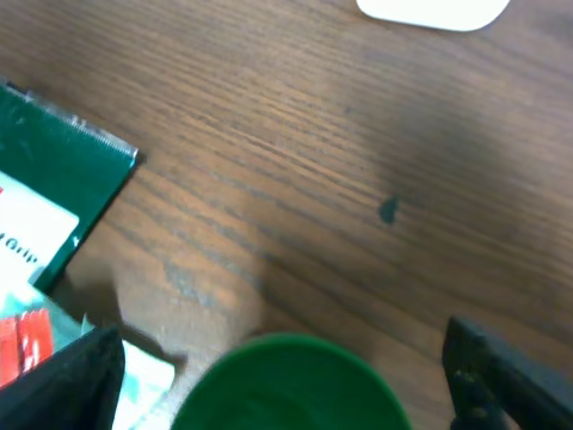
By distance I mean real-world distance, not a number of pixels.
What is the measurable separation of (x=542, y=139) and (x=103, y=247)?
0.250m

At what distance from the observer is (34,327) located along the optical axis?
0.470 feet

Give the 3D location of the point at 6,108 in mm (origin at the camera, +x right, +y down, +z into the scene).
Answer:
(-151, -58, 203)

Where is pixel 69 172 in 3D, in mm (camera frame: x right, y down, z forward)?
(-110, -22, 193)

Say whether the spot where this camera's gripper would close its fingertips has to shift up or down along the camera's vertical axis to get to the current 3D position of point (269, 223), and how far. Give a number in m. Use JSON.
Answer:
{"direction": "up", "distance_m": 0.030}

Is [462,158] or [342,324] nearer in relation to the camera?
[342,324]

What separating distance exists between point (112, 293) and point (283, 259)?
0.277 ft

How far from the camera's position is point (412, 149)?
21.9cm

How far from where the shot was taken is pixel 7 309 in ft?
0.533

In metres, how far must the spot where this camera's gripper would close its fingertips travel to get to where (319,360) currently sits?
0.014

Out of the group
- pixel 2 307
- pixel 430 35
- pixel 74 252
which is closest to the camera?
pixel 2 307

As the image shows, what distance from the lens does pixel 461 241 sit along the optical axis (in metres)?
0.204

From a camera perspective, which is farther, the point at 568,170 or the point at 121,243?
the point at 568,170

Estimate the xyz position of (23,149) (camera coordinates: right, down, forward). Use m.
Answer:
(-0.136, -0.034, 0.195)

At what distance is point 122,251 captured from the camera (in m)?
0.191

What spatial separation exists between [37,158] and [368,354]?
0.191m

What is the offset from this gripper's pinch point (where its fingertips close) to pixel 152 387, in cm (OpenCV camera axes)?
(-5.4, 3.9, 6.7)

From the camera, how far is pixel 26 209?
0.603 feet

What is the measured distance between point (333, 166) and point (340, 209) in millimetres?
25

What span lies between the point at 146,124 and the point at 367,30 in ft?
0.485

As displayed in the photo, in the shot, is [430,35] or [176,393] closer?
[176,393]

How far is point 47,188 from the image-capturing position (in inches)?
7.44

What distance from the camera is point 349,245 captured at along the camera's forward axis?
7.85 inches

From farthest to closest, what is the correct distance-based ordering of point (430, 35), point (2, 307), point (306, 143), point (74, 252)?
1. point (430, 35)
2. point (306, 143)
3. point (74, 252)
4. point (2, 307)

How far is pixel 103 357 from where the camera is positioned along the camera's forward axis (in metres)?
0.083

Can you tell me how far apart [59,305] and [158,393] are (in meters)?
0.066

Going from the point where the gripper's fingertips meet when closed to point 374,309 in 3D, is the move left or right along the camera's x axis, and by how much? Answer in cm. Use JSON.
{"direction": "right", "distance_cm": 4.5}
